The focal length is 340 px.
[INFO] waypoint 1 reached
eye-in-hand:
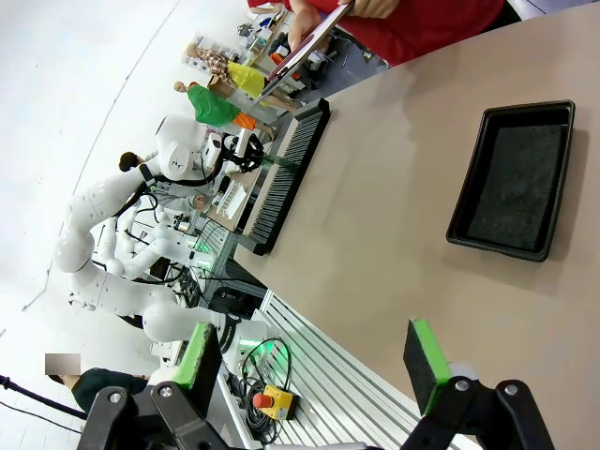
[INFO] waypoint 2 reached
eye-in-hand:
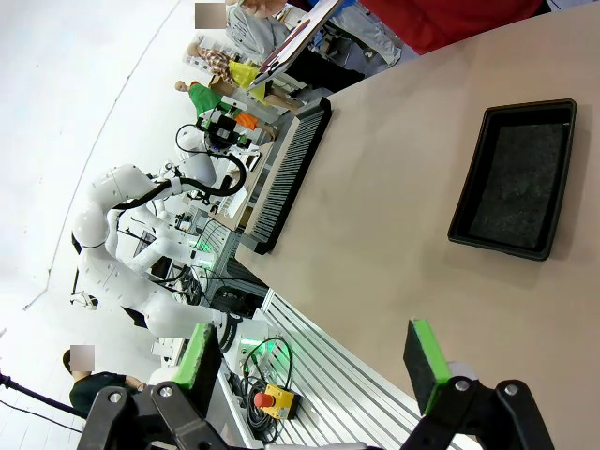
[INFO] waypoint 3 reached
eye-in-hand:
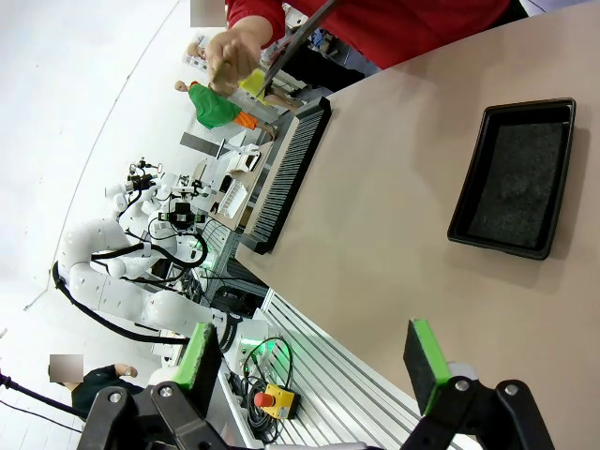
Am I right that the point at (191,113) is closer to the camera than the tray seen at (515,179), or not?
Nope
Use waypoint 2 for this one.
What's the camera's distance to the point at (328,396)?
71.1 cm
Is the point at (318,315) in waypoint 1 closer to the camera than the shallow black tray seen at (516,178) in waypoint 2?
Nope
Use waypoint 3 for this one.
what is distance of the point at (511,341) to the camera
28.1 cm
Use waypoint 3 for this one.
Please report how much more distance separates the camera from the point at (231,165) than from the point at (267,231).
170.0 cm
